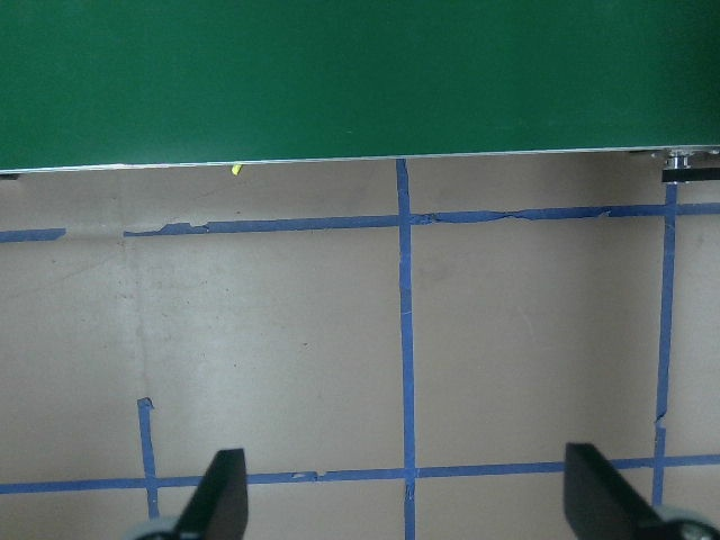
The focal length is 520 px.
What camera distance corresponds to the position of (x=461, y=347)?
482 mm

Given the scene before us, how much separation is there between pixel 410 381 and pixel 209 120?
285 millimetres

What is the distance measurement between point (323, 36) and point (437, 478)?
0.402 m

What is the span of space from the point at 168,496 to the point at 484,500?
12.03 inches

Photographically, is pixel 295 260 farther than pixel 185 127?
Yes

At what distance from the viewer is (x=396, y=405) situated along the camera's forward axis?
0.490 m

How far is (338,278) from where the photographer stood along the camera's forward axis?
1.551ft

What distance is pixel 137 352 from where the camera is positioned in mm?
481

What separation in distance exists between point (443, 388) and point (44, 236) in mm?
388

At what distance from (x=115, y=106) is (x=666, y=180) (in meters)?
0.433

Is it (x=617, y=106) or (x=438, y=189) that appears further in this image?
(x=438, y=189)

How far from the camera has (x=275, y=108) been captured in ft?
1.253

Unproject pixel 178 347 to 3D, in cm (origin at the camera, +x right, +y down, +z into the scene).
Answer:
(-17.2, 7.2, 48.0)

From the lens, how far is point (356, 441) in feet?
1.621

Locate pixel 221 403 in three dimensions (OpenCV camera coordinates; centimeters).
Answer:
(-13.4, 12.6, 48.8)

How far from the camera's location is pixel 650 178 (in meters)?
0.463

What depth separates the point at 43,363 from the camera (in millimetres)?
481

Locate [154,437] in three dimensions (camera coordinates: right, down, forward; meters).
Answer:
(-0.199, 0.159, 0.492)

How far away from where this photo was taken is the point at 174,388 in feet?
1.594

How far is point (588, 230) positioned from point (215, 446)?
40.0cm

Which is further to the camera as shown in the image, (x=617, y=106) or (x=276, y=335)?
(x=276, y=335)
